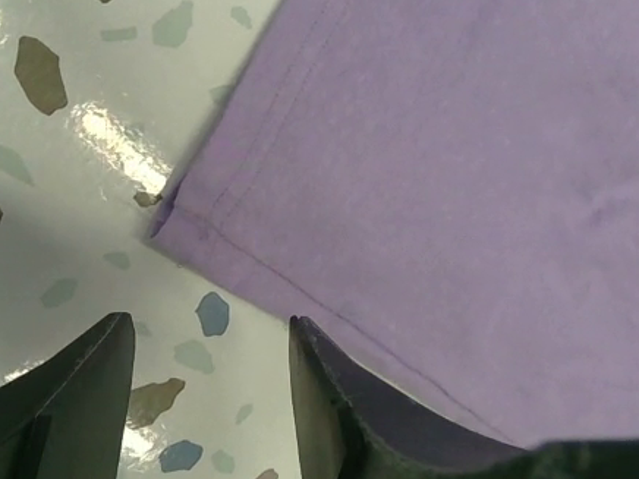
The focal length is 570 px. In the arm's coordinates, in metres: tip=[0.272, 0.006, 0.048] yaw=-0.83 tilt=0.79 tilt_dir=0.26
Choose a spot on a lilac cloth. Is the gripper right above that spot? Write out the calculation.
Lilac cloth: at (447, 169)
Where the gripper would land: (160, 290)
Offset right in the image ≈ 0.120 m
Offset up in the image ≈ 0.038 m
Image right, in the arm's axes = (cos(yaw), sin(yaw)) = (cos(-0.83), sin(-0.83)) = (0.675, -0.738)
Image up, in the arm's axes = (-sin(yaw), cos(yaw)) = (0.738, 0.675)
Move = offset right × image right + offset up × image up = 0.120 × (0.675, -0.738) + 0.038 × (0.738, 0.675) = (0.109, -0.063) m
Target = tip + move = (0.272, 0.006) + (0.109, -0.063) = (0.381, -0.057) m
Distance to move = √(0.109² + (-0.063)²) = 0.126 m
Lined up (within 0.02 m)? 0.126 ≥ 0.02, so no
